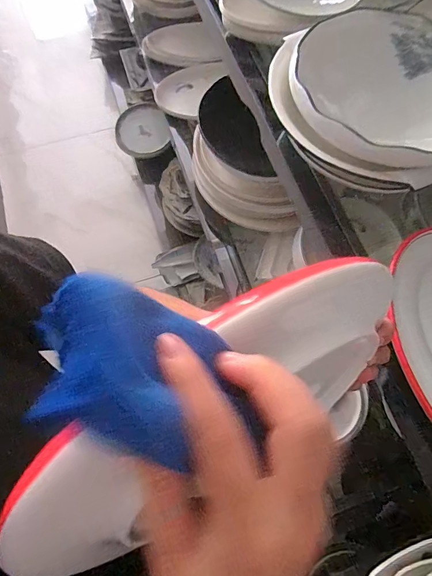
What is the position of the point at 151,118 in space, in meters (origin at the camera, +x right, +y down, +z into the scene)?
(-0.272, -0.710, 1.602)

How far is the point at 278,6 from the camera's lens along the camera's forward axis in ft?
2.050

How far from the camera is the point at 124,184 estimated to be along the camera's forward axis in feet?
6.647

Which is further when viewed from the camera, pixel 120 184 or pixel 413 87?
pixel 120 184

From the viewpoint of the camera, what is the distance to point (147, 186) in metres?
1.799

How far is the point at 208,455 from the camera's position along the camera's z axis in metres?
0.140

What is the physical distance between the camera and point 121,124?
1.637 m

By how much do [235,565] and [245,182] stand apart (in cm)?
85.5

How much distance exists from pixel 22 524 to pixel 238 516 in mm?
104

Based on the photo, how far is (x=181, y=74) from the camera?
113.9 cm

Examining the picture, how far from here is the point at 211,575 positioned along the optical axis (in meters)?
0.142

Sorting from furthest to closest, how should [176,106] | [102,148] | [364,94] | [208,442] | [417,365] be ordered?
[102,148], [176,106], [364,94], [417,365], [208,442]

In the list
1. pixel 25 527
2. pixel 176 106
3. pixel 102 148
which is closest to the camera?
pixel 25 527

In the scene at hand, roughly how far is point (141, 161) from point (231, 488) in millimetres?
1773

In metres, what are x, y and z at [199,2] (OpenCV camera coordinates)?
(-0.050, -0.844, 1.126)

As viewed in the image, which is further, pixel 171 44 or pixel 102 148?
pixel 102 148

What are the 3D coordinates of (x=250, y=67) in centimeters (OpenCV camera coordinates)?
(6.6, -42.6, 73.7)

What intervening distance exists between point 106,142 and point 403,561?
77.67 inches

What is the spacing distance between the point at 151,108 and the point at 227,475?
1.692 m

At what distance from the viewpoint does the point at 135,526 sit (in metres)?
0.195

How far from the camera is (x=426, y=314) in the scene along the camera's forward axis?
21.77 inches

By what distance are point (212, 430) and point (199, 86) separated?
1186 mm

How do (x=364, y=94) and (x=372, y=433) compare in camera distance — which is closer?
(x=364, y=94)
